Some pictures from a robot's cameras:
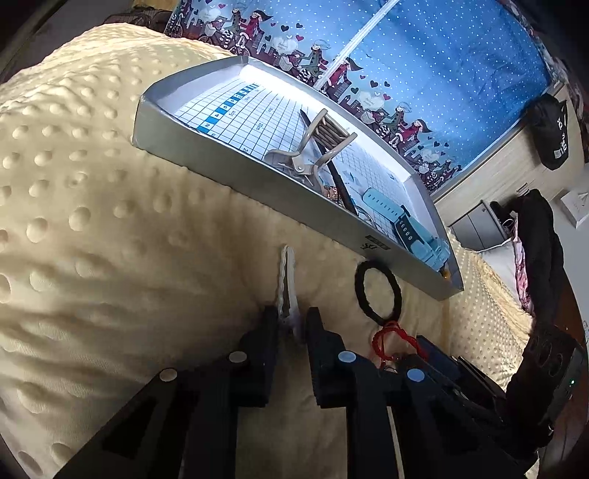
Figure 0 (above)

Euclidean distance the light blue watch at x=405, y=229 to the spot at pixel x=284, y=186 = 15.4 cm
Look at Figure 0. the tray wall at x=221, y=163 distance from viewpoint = 11.3 cm
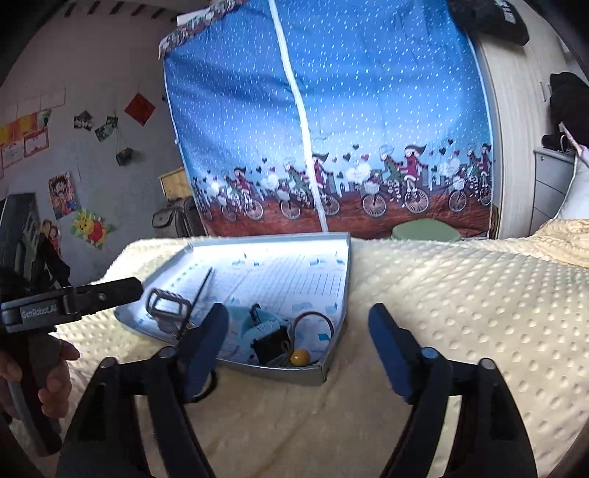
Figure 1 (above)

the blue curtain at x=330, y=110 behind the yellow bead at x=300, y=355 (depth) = 55.3 cm
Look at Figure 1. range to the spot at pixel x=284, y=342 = 20.0 cm
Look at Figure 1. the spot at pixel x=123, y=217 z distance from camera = 174.9 cm
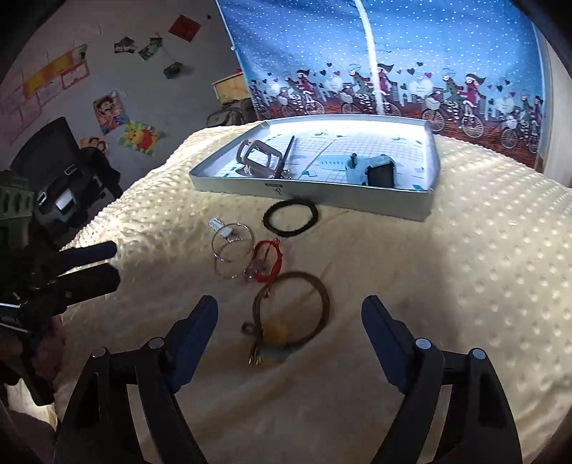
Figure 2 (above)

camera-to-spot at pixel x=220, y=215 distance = 25.9 cm
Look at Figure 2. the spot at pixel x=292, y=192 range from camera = 23.7 cm
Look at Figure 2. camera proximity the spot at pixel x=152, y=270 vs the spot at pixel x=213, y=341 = the spot at pixel x=213, y=341
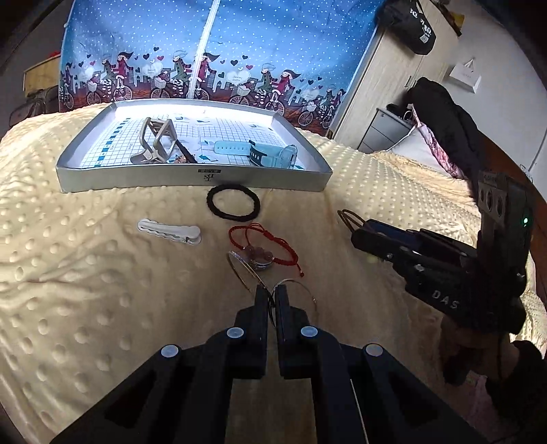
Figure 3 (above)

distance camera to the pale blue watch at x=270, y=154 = 26.7 cm
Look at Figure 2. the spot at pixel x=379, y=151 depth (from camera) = 28.7 cm
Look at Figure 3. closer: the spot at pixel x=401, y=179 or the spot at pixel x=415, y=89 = the spot at pixel x=401, y=179
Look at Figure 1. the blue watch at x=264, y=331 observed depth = 19.4 cm
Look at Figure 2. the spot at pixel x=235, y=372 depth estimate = 12.2 cm
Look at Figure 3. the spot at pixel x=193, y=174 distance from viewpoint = 20.0 cm
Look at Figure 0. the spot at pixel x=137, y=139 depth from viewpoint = 10.1 cm
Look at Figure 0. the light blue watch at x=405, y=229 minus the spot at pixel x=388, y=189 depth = -7.1 cm
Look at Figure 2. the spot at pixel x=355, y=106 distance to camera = 80.3 cm
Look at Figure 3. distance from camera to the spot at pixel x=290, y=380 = 11.4 cm
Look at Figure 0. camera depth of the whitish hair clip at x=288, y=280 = 11.8 cm
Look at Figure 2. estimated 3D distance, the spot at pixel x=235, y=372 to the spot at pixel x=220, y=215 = 18.7 cm
